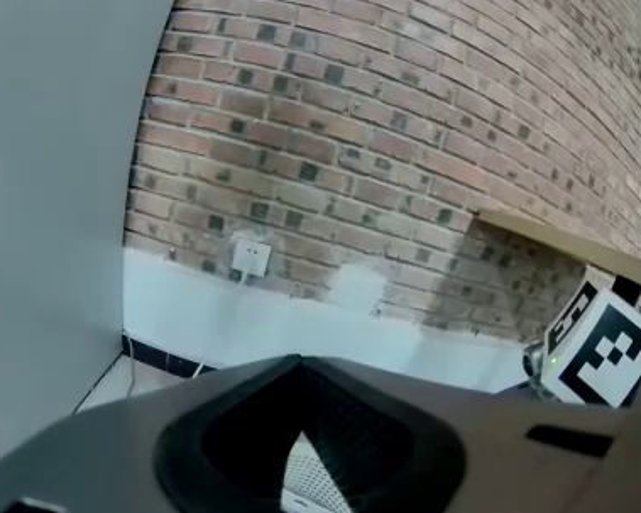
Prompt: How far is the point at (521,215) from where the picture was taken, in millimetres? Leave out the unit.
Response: 648

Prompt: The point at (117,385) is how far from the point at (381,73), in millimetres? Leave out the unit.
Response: 1062

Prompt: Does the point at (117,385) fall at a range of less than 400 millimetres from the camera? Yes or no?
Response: No.

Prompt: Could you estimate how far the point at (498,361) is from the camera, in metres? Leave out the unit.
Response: 0.829

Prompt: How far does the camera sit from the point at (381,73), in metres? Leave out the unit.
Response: 0.503

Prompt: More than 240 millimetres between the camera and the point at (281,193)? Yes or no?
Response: Yes.

